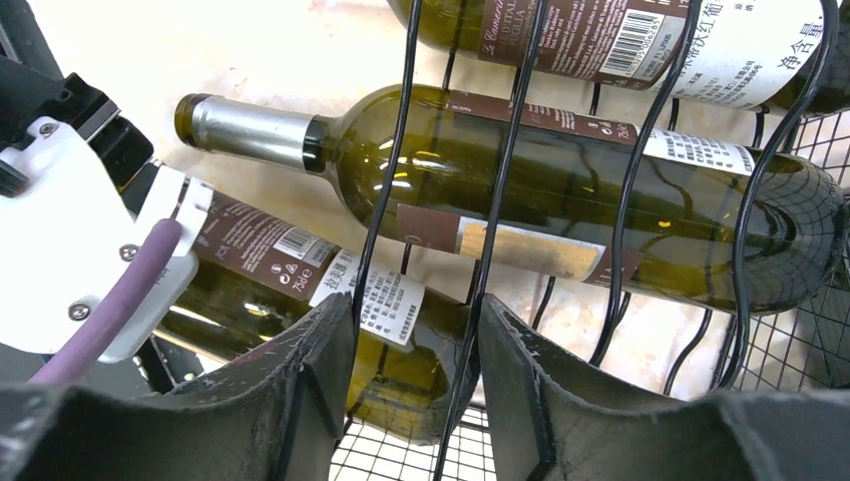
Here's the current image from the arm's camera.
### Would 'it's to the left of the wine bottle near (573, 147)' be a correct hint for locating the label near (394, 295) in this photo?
yes

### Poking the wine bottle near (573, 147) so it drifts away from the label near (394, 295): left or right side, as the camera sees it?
left

